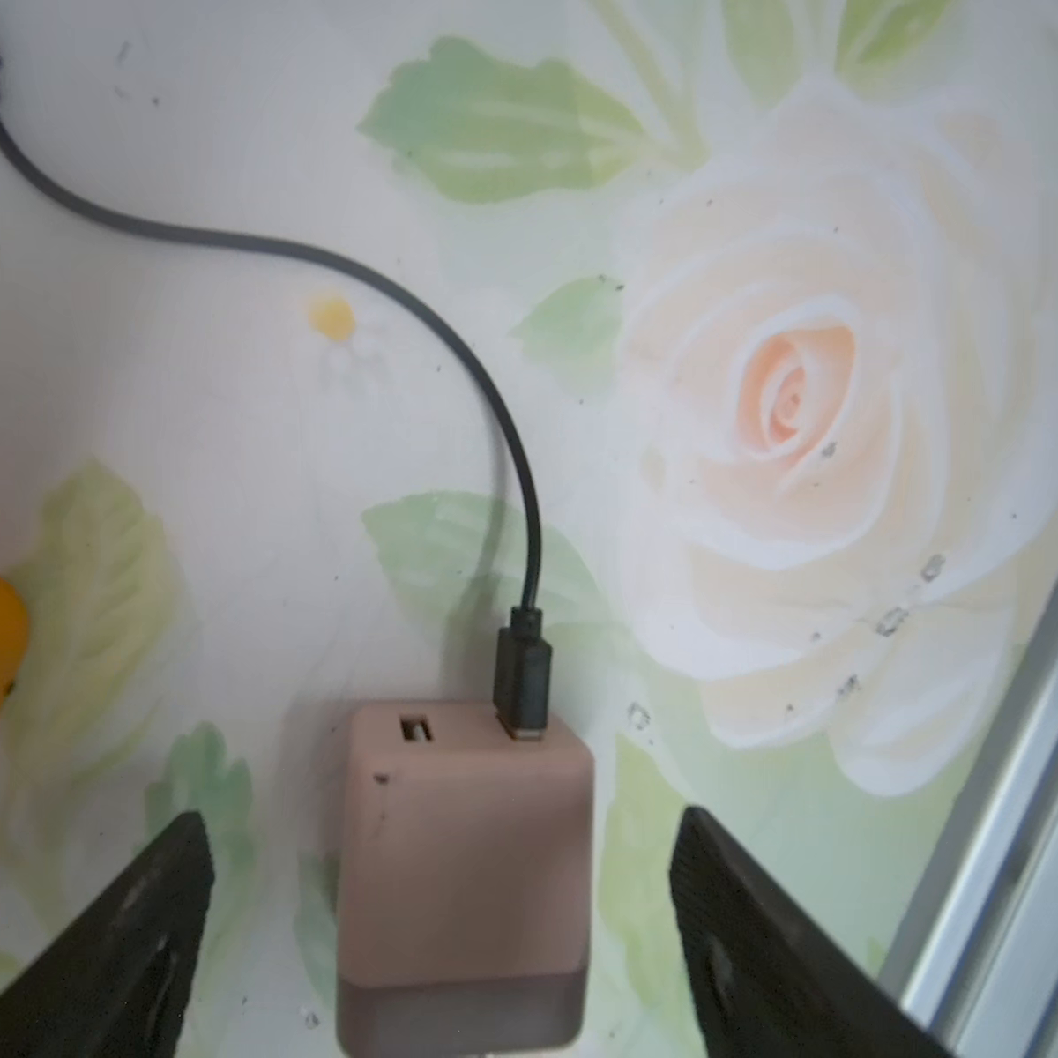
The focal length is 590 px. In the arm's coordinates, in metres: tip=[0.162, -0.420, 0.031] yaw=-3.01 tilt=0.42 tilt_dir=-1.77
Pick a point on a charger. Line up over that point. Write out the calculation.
Charger: pixel (465, 915)
Spot straight below the gripper: (448, 847)
Gap right in the image ≈ 0.001 m
Gap up in the image ≈ -0.005 m
Image right, in the arm's axes = (cos(yaw), sin(yaw)) = (cos(-3.01), sin(-3.01)) = (-0.991, -0.131)
Image up, in the arm's axes = (-sin(yaw), cos(yaw)) = (0.131, -0.991)
Move = gap right * image right + gap up * image up = 0.001 * (-0.991, -0.131) + (-0.005) * (0.131, -0.991) = (-0.002, 0.005) m
Target = tip + move = (0.162, -0.420) + (-0.002, 0.005) = (0.160, -0.415) m
Distance to move = sqrt((-0.002)^2 + 0.005^2) = 0.005 m
Lined up before moving (within 0.02 m)? 0.005 < 0.02, so yes
